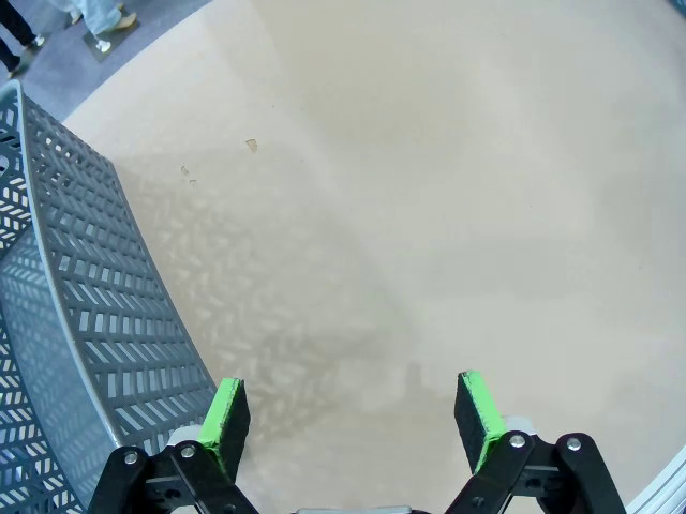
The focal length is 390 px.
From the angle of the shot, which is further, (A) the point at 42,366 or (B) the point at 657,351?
(A) the point at 42,366

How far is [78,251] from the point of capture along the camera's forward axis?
186 mm

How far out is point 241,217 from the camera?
0.898ft

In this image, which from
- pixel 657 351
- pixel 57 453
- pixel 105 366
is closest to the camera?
pixel 105 366

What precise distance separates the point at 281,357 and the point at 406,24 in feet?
0.934

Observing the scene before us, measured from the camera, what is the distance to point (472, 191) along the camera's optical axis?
0.830ft

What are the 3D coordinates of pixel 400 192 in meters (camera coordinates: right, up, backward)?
(0.040, 0.046, -0.260)

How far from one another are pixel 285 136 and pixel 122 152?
157 mm

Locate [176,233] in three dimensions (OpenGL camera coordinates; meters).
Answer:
(-0.127, 0.020, -0.280)

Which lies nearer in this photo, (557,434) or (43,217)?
(43,217)

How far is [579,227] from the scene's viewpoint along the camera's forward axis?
238 mm

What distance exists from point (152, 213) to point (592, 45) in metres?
0.411

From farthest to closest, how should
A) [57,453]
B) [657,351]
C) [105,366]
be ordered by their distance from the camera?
[57,453], [657,351], [105,366]

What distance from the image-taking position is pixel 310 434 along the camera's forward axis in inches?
9.54

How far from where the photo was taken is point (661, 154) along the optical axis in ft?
0.771

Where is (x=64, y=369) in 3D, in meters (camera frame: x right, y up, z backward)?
(-0.244, -0.097, -0.270)

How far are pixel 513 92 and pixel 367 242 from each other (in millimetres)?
166

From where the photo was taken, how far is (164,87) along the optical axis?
30.8 cm

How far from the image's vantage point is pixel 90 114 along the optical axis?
31.9 centimetres

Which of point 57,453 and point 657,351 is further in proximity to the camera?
point 57,453

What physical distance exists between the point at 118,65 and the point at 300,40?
172.0 cm

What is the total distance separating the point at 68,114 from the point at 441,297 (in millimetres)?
2004

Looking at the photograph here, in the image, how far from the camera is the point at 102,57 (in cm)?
149.8
